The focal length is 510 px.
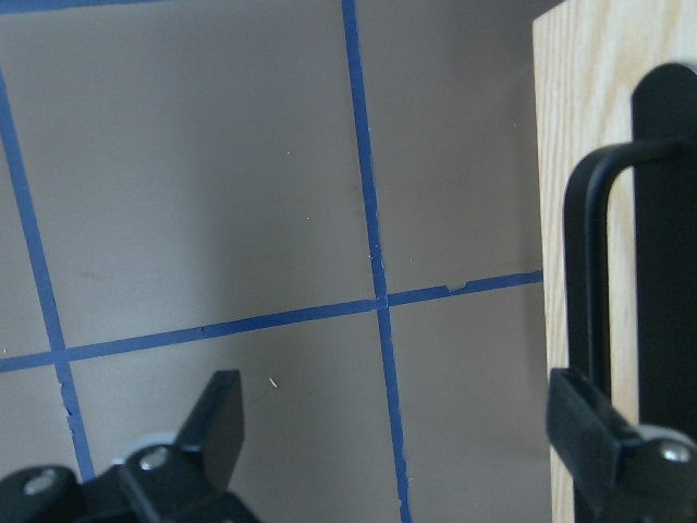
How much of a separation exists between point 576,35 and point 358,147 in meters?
0.155

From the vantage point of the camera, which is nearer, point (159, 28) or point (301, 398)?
point (159, 28)

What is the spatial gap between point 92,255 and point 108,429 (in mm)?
131

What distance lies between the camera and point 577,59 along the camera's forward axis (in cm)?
29.6

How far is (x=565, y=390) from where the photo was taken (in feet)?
0.435

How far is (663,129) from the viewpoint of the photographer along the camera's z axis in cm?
21.4

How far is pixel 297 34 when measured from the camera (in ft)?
1.160

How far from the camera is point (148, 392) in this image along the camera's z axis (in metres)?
0.376

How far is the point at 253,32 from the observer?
34.9cm

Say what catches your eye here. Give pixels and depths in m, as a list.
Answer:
- handle (594, 272): 0.174 m

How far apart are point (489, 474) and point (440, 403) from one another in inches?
3.14

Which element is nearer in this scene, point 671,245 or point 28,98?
point 671,245

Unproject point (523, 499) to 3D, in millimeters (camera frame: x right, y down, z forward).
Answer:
(143, 206, 437)

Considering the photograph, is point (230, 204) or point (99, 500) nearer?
point (99, 500)

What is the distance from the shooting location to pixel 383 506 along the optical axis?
0.420 m

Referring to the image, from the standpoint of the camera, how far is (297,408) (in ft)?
1.299

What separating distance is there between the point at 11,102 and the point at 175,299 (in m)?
0.167

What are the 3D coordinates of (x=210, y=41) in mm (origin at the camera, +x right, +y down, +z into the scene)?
(-100, -148, 346)
